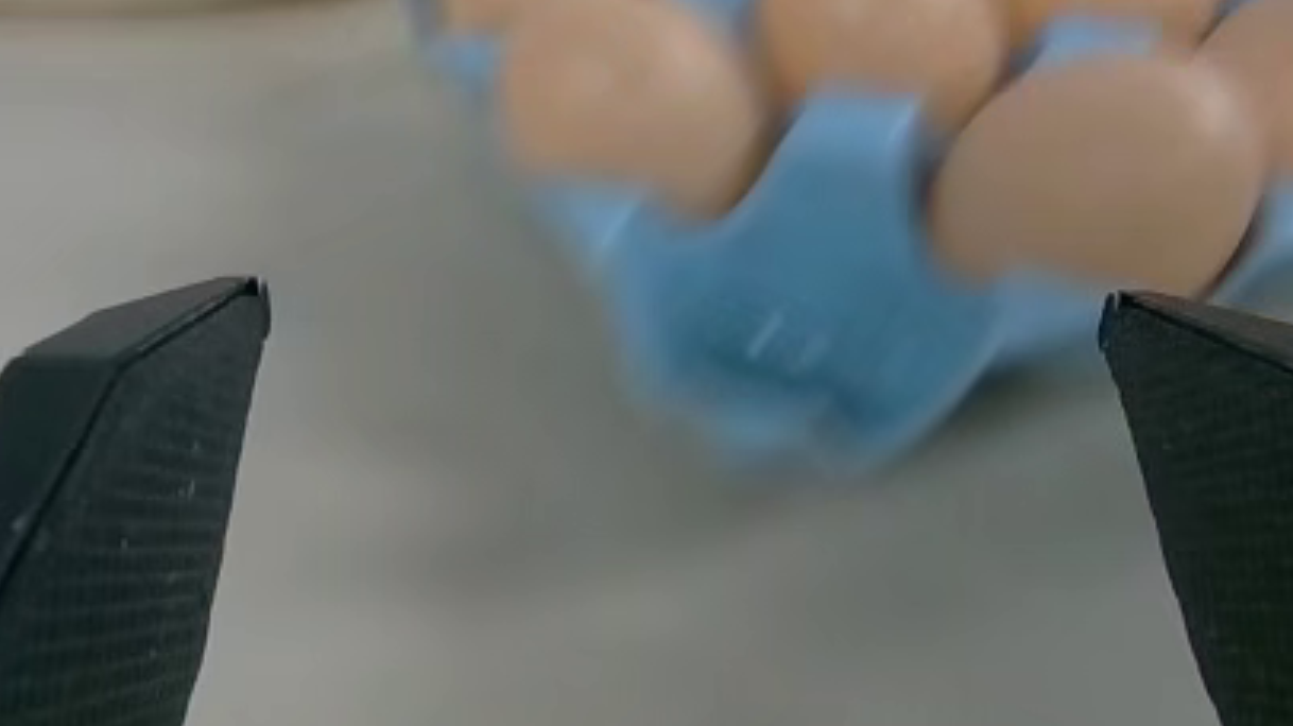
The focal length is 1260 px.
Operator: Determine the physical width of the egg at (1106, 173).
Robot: Best guess: 1.6 inches.
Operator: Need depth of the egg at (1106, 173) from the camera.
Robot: It's 6.3 inches away.
